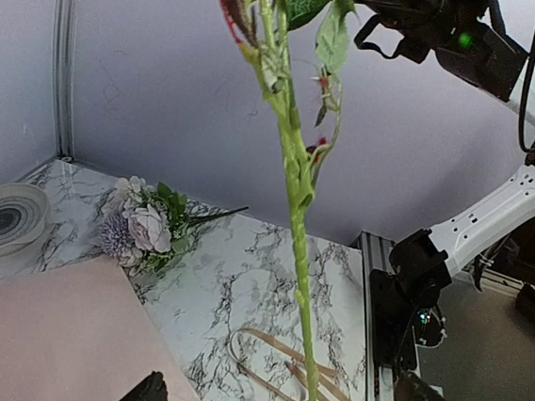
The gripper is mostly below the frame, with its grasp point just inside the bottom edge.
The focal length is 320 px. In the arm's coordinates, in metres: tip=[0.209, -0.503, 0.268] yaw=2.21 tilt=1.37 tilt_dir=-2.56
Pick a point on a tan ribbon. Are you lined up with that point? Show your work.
Tan ribbon: pixel (266, 338)
Spot straight below the gripper: below the image
Offset right in the image ≈ 0.046 m
Offset up in the image ≈ 0.190 m
Image right, in the arm's axes = (cos(yaw), sin(yaw)) = (cos(2.21), sin(2.21)) = (-0.597, 0.803)
Image up, in the arm's axes = (-sin(yaw), cos(yaw)) = (-0.803, -0.597)
Move = offset right * image right + offset up * image up = 0.046 * (-0.597, 0.803) + 0.190 * (-0.803, -0.597) = (-0.180, -0.076) m
New position = tip + move = (0.209, -0.503) + (-0.180, -0.076) = (0.029, -0.579) m
Distance to move = sqrt((-0.180)^2 + (-0.076)^2) = 0.195 m
Lined up (within 0.02 m)? 0.195 >= 0.02, so no
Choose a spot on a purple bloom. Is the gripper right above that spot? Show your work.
Purple bloom: pixel (115, 237)
Spot straight below the gripper: below the image
Offset right in the image ≈ -0.177 m
Offset up in the image ≈ 0.268 m
Image right, in the arm's axes = (cos(yaw), sin(yaw)) = (cos(2.21), sin(2.21)) = (-0.597, 0.803)
Image up, in the arm's axes = (-sin(yaw), cos(yaw)) = (-0.803, -0.597)
Move = offset right * image right + offset up * image up = -0.177 * (-0.597, 0.803) + 0.268 * (-0.803, -0.597) = (-0.110, -0.302) m
New position = tip + move = (0.209, -0.503) + (-0.110, -0.302) = (0.099, -0.805) m
Distance to move = sqrt((-0.110)^2 + (-0.302)^2) = 0.321 m
Lined up (within 0.02 m)? 0.321 >= 0.02, so no
